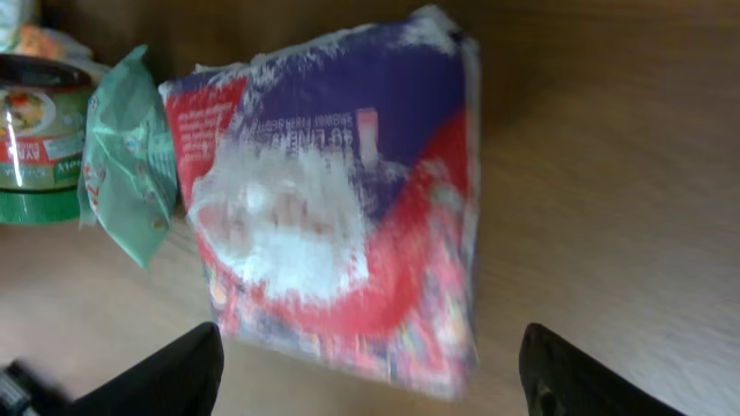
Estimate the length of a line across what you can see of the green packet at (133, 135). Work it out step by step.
True size ≈ 12.6 cm
Endpoints: (120, 245), (145, 45)
Size in pixels = sqrt((145 - 120)^2 + (245 - 45)^2) = 202 px
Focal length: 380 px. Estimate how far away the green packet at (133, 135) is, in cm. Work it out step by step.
Depth = focal length * true size / size in pixels = 380 * 12.6 / 202 = 23.7 cm
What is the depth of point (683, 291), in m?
0.132
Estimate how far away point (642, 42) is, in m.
0.122
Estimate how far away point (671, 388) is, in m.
0.141
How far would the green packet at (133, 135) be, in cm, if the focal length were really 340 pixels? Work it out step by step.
Depth = focal length * true size / size in pixels = 340 * 12.6 / 202 = 21.2 cm
